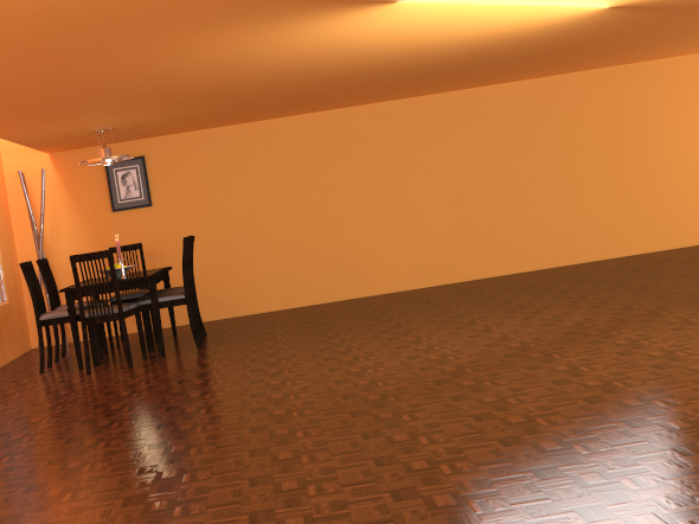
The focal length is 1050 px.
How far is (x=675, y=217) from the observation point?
9.79m

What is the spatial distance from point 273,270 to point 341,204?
2.83 ft

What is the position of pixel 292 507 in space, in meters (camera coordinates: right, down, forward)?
(-0.17, 0.72, 3.10)

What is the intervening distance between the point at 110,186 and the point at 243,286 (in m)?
1.49

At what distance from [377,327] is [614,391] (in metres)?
3.17

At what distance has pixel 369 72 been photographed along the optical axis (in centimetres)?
716

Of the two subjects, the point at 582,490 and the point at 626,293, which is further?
the point at 626,293

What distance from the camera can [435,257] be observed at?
9.60 metres

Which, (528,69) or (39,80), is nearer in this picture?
(39,80)

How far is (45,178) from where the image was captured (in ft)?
30.3

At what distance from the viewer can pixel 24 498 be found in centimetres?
367

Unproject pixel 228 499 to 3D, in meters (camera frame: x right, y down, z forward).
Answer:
(-0.38, 0.75, 3.29)

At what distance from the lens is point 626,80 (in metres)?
9.69

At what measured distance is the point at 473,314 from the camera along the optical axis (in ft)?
23.3

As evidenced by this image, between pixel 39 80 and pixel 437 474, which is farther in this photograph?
pixel 39 80

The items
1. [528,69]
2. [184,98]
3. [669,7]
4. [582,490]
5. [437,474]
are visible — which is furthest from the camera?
[528,69]

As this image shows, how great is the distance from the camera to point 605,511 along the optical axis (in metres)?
2.70

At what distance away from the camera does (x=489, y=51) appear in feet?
23.2

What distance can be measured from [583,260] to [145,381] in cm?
491

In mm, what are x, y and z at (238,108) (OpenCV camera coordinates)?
(-856, -1186, 8063)

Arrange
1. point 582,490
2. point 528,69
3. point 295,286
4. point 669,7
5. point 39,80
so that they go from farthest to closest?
point 295,286 > point 528,69 > point 669,7 > point 39,80 > point 582,490

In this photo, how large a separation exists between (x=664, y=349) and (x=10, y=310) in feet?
18.9

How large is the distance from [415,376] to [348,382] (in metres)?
0.33
